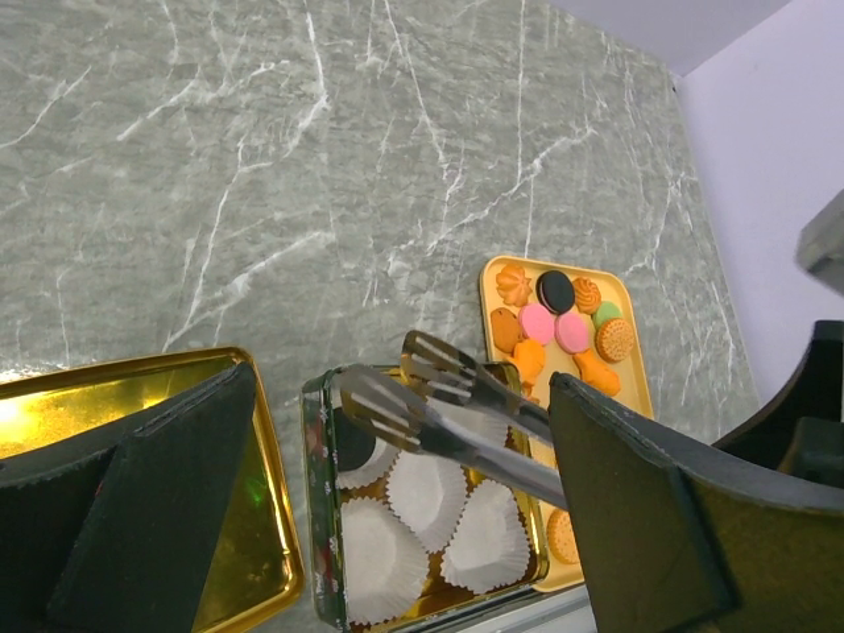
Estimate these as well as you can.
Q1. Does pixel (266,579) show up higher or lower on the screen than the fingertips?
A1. Lower

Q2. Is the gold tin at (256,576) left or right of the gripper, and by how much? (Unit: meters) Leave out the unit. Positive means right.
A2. -0.100

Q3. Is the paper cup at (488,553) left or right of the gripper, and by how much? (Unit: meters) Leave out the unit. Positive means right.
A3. +0.061

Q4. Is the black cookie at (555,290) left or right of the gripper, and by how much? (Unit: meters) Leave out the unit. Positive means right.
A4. +0.144

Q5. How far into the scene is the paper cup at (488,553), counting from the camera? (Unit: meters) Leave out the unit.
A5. 0.418

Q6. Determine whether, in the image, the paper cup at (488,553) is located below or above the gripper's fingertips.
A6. Below

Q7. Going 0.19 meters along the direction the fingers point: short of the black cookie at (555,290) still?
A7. Yes

